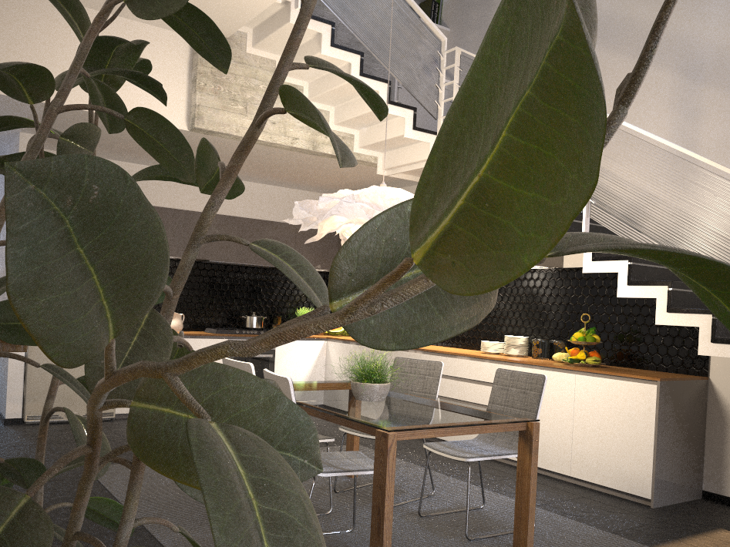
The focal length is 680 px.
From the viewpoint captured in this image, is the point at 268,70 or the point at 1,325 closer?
the point at 1,325

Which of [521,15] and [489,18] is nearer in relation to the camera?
[521,15]

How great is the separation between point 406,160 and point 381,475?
4.08 metres

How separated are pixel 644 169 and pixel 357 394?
2369 mm

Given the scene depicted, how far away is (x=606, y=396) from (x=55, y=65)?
491 centimetres

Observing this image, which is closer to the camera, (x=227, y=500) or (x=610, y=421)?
(x=227, y=500)

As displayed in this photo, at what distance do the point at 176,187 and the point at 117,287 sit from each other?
775cm

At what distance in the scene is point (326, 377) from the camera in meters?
8.20

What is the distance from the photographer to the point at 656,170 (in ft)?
14.4

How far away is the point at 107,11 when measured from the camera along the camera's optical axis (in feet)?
3.52

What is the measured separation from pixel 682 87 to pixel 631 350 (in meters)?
2.07

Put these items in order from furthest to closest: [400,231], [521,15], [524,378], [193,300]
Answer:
[193,300] > [524,378] > [400,231] > [521,15]

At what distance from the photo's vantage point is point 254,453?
1.51ft

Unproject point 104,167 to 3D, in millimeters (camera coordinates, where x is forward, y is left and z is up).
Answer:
(387, 146, 59)

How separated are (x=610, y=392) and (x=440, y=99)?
2987 millimetres

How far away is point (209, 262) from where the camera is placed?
804 centimetres

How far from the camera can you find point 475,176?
14.4 inches

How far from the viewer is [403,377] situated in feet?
15.9

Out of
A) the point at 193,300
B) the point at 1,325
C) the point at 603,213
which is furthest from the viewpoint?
the point at 193,300

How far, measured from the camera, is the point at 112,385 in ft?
1.77

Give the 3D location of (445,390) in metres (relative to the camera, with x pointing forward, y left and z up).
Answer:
(6.40, -0.76, -1.10)

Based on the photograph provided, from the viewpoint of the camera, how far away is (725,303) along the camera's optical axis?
1.58 feet

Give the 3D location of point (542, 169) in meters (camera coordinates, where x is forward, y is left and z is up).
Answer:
(0.32, -0.08, 0.05)
